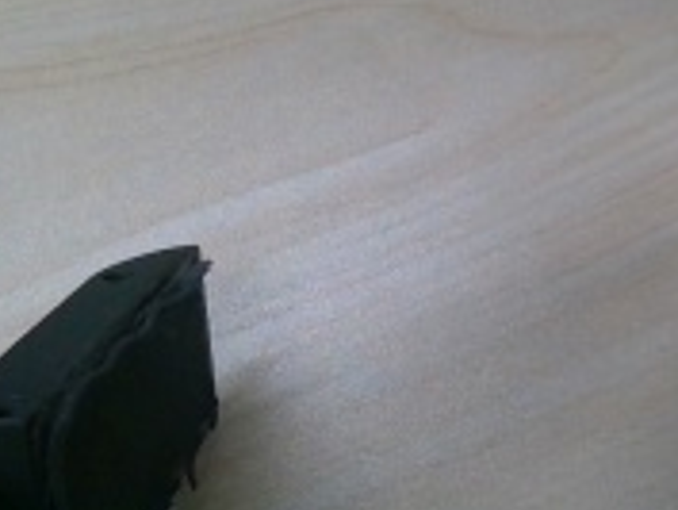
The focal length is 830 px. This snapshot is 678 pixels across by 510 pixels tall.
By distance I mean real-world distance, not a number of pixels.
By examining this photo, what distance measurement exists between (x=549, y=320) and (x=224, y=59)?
0.07 metres

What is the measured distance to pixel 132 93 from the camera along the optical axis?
0.443 ft

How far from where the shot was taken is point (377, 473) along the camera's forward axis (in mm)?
101

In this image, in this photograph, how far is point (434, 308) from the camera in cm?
11.1

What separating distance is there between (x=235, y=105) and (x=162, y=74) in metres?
0.01

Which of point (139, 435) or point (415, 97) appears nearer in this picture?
point (139, 435)

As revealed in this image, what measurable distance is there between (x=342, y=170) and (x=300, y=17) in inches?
1.24

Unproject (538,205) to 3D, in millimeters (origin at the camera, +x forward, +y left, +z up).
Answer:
(117, -29, 7)

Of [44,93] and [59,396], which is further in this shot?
[44,93]

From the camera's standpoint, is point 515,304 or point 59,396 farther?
point 515,304

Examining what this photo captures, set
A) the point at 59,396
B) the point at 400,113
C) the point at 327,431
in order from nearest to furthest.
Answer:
1. the point at 59,396
2. the point at 327,431
3. the point at 400,113

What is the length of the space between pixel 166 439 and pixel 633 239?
68 mm

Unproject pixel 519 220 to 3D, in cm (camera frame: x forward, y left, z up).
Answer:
(11.6, -2.6, 0.5)

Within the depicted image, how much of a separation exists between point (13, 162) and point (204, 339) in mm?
59

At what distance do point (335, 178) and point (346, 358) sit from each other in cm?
2.8

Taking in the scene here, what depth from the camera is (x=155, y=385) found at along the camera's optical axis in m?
0.08

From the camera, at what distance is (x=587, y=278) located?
0.11 m

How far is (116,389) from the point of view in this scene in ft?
0.23

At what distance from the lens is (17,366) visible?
6.9 cm

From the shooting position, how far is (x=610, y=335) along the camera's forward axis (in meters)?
0.11

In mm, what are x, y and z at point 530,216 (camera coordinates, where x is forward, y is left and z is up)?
(116, -27, 5)

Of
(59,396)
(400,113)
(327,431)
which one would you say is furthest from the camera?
(400,113)

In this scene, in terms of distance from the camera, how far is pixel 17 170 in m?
0.13
